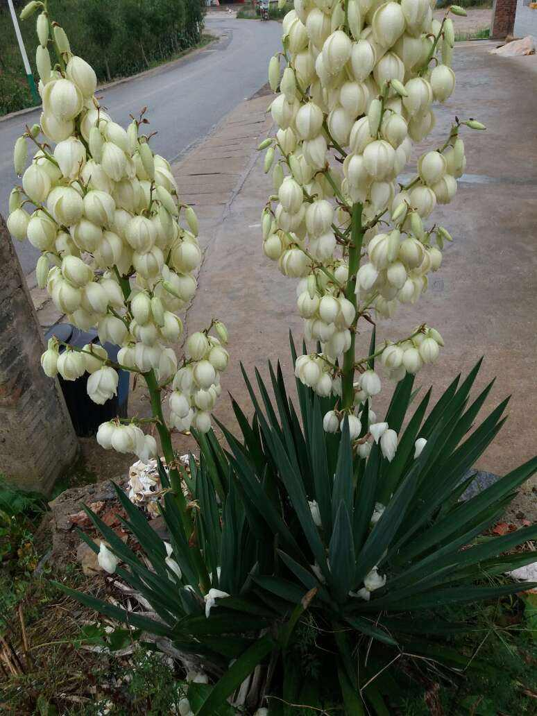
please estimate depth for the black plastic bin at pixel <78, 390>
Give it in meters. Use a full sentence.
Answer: The distance from the camera to the black plastic bin at pixel <78, 390> is 2.454 m.
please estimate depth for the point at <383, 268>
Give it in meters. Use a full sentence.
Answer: The distance from the camera to the point at <383, 268> is 1.412 m.
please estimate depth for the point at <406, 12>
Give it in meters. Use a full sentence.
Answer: The distance from the camera to the point at <406, 12> is 1.301 m.
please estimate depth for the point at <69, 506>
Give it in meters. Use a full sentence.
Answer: The distance from the camera to the point at <69, 506> is 2.075 m.
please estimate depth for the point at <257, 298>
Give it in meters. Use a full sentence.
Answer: The distance from the camera to the point at <257, 298> is 3.165 m.
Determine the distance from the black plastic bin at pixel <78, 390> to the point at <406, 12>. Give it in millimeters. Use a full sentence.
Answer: The Euclidean distance from the black plastic bin at pixel <78, 390> to the point at <406, 12> measures 1500 mm.
